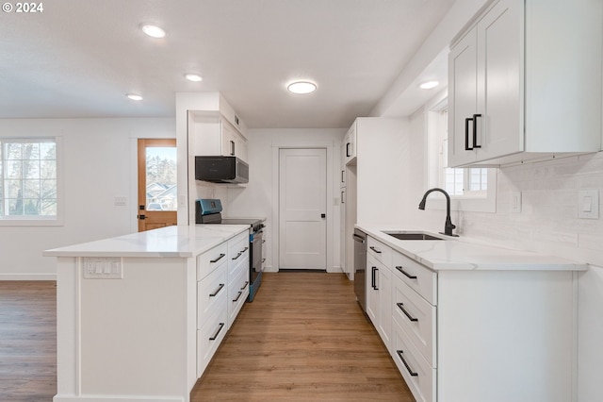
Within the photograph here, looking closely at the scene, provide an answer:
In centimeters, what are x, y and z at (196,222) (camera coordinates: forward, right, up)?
(317, -121, -24)

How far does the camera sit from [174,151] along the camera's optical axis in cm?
421

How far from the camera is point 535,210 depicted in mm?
1463

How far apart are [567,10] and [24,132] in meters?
5.95

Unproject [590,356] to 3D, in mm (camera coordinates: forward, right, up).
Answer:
(1153, 1211, -650)

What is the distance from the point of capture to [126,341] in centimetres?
152

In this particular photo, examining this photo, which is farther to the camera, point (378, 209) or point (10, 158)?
point (10, 158)

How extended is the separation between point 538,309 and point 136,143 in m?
4.75

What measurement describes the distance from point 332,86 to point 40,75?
9.30 feet

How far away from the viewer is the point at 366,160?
3262 millimetres

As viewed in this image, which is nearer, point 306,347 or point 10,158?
point 306,347

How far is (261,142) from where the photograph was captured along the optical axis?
15.1 feet

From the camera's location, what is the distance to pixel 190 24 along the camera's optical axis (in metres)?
1.83

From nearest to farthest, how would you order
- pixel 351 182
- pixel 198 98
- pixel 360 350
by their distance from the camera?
pixel 360 350 → pixel 198 98 → pixel 351 182

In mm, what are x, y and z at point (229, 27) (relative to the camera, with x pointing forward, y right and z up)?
(1880, -493, 1182)

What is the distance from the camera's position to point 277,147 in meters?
4.58

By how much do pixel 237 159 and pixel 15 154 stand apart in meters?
3.65

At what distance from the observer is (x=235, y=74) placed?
2.59 metres

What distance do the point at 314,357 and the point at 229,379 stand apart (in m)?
0.63

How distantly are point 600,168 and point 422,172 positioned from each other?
177cm

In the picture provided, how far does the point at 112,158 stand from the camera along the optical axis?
4.11 meters

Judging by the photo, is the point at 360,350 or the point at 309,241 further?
the point at 309,241

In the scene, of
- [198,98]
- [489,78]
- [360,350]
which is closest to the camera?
[489,78]
